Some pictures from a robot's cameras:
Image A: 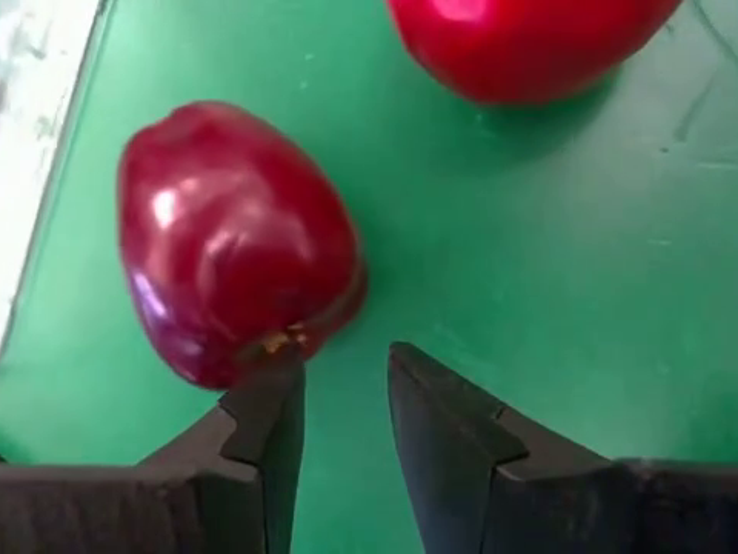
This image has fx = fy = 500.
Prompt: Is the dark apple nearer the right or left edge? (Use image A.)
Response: Left.

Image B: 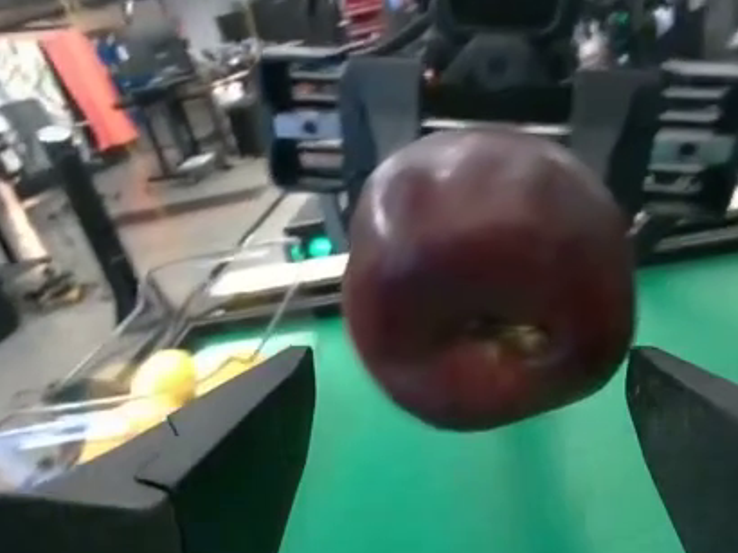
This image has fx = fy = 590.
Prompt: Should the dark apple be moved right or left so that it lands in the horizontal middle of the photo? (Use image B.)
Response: Left.

